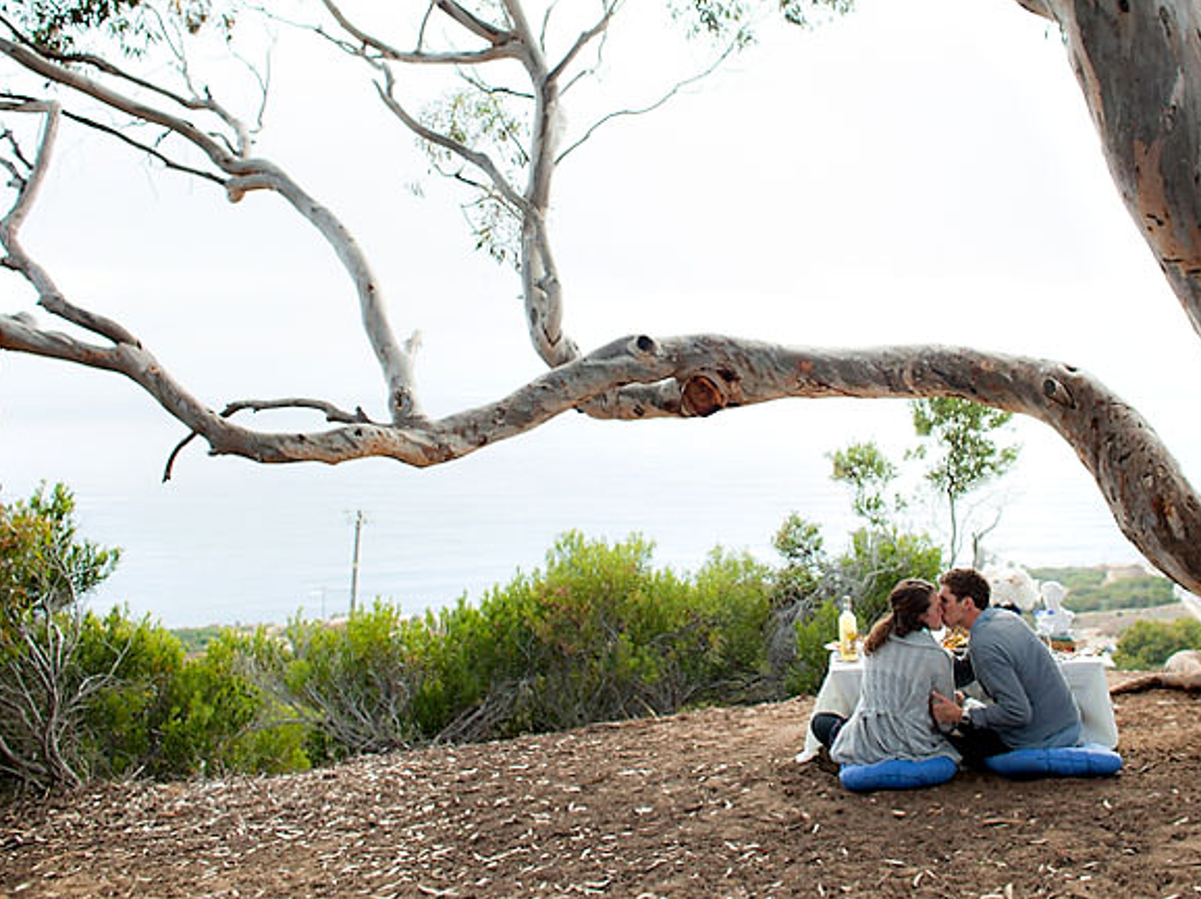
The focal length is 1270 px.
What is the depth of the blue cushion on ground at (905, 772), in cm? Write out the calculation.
Edge pixels: (839, 780), (958, 769)
Actual span ~ 33.3 cm
Span in the image = sqrt((958 - 839)**2 + (780 - 769)**2) = 120 px
Distance = focal length * actual span / span in the image = 1270 * 33.3 / 120 = 352.4 cm
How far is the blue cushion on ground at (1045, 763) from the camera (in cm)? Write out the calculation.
Edge pixels: (985, 762), (1123, 762)
Actual span ~ 38.2 cm
Span in the image = 1123 - 985 = 138 px
Distance = focal length * actual span / span in the image = 1270 * 38.2 / 138 = 351.6 cm
